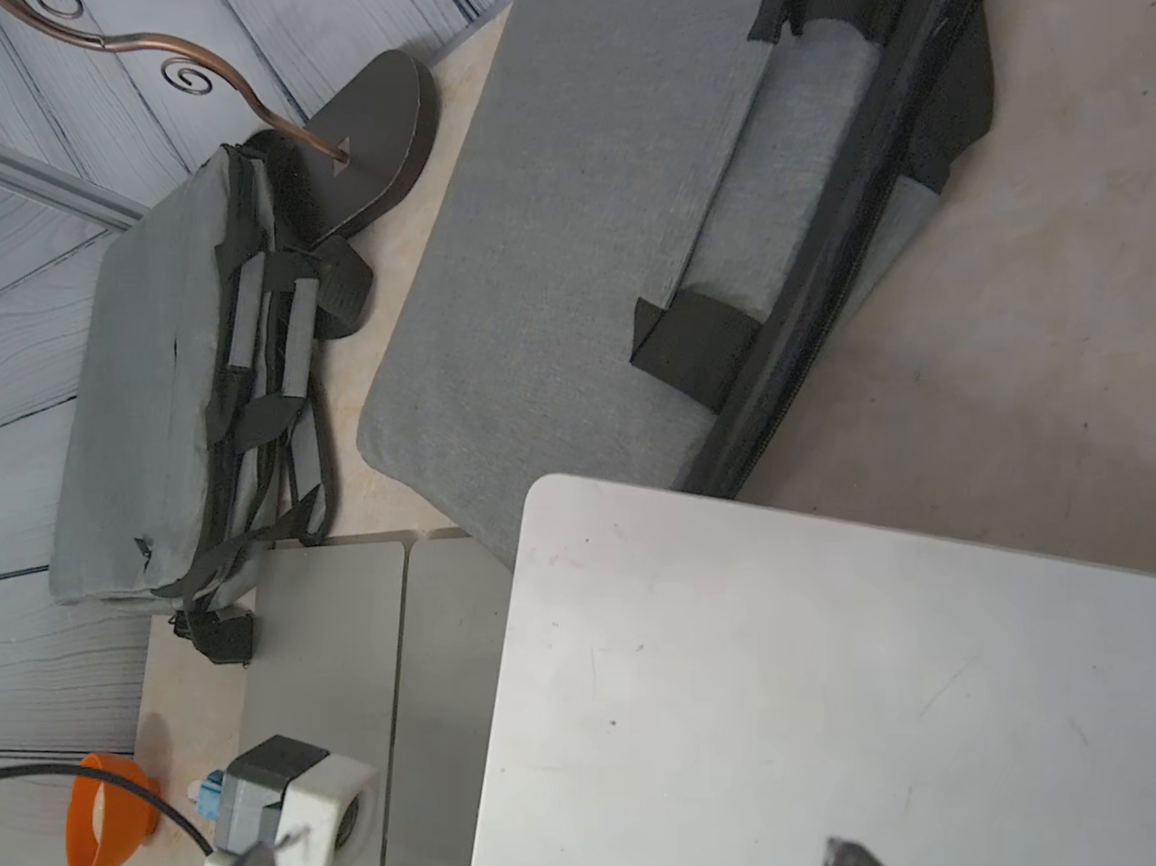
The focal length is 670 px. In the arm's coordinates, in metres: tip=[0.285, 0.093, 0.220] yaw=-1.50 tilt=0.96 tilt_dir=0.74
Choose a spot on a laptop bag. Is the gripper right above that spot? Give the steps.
Laptop bag: pixel (592, 204)
Where the gripper would land: (837, 754)
Offset right in the picture ~ -0.121 m
Offset up in the picture ~ 0.228 m
Picture right, in the arm's axes = (cos(yaw), sin(yaw)) = (cos(-1.50), sin(-1.50)) = (0.071, -0.997)
Picture up, in the arm's axes = (-sin(yaw), cos(yaw)) = (0.997, 0.071)
Move = offset right * picture right + offset up * picture up = -0.121 * (0.071, -0.997) + 0.228 * (0.997, 0.071) = (0.219, 0.137) m
Target = tip + move = (0.285, 0.093) + (0.219, 0.137) = (0.504, 0.230) m
Distance to move = sqrt(0.219**2 + 0.137**2) = 0.258 m
Lined up (within 0.02 m)? 0.258 >= 0.02, so no
